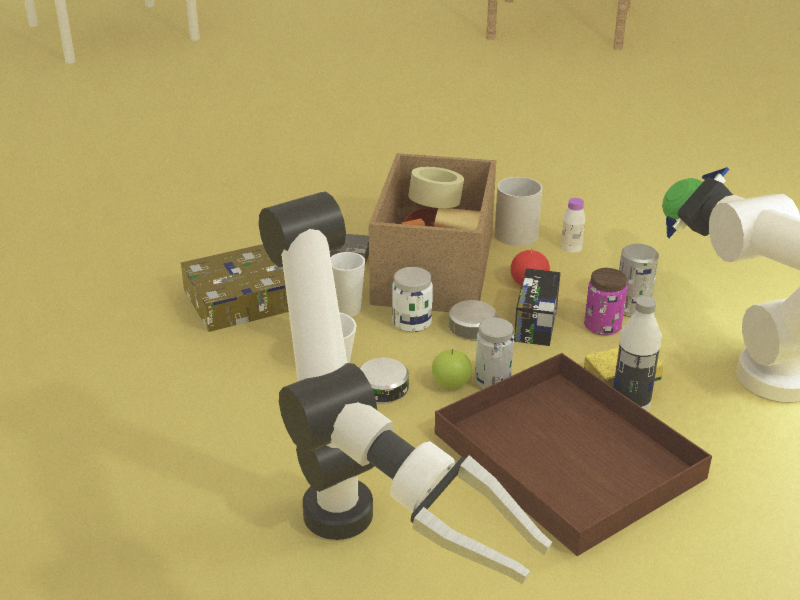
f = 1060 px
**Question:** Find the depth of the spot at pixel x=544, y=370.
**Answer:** 1.75m

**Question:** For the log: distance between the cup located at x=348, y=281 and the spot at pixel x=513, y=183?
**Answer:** 0.48m

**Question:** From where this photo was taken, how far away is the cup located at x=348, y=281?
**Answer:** 1.88m

